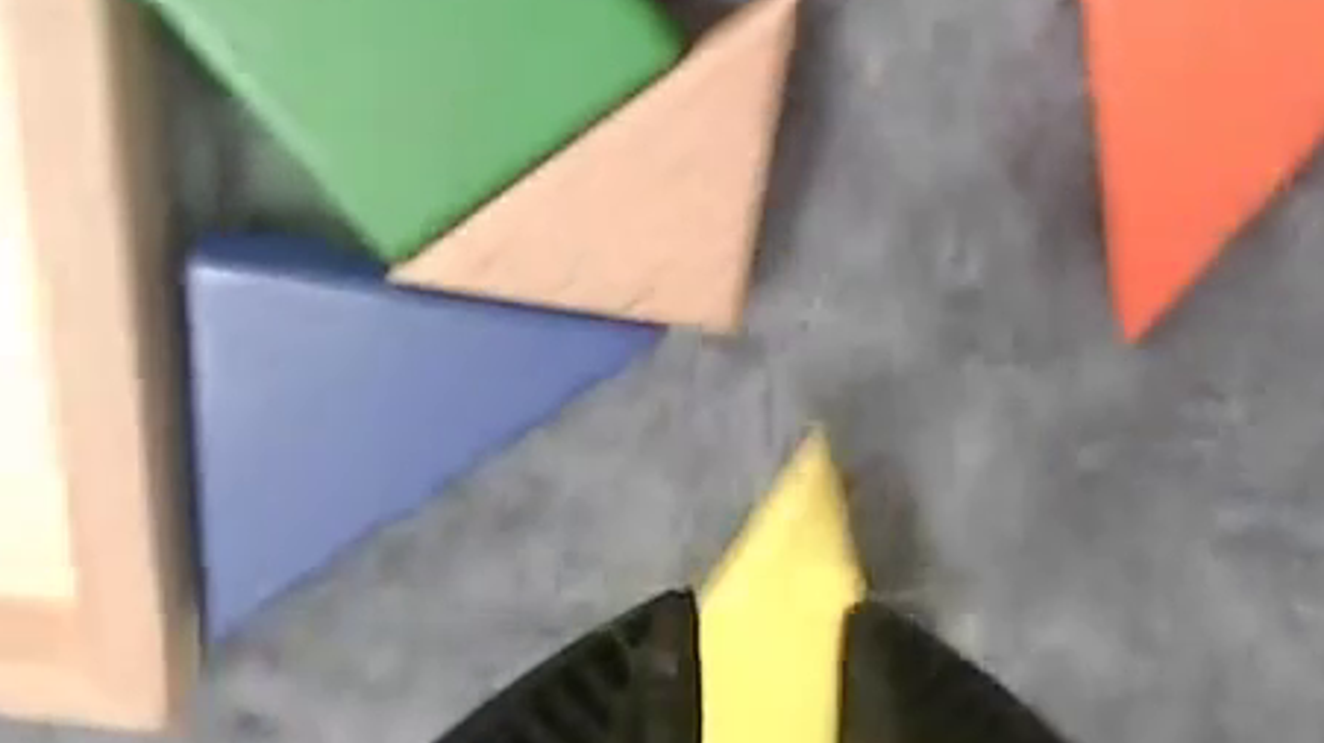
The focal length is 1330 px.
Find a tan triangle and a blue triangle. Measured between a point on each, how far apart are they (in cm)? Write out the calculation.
Tan triangle: at (635, 221), depth ≈ 13.1 cm
Blue triangle: at (347, 394), depth ≈ 14.3 cm
Offset across the image ≈ 3.6 cm
Depth offset = 14.3 − 13.1 = 1.2 cm
Straight-line distance = √(offset across the image² + depth offset²) = √(3.6² + 1.2²) = 3.8 cm
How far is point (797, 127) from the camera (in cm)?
13.3
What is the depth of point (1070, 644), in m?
0.160
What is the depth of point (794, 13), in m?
0.125
